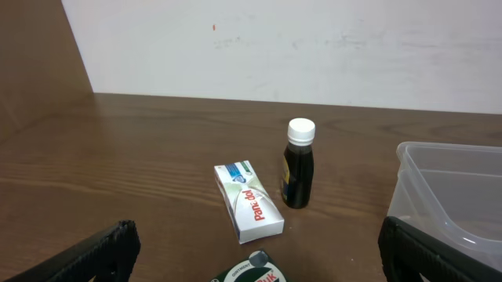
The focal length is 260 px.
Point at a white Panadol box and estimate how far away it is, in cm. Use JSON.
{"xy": [256, 218], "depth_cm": 27.3}
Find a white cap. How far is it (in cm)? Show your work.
Pixel: (302, 125)
Edge pixels: (301, 118), (301, 146)
Size in pixels = 146 - 118 = 28 px
Physical size ≈ 3.1 cm
Depth = focal length × physical size / size in pixels = 260 × 3.1 / 28 = 28.8 cm
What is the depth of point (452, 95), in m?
0.534
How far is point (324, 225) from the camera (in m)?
0.301
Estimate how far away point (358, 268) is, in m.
0.255
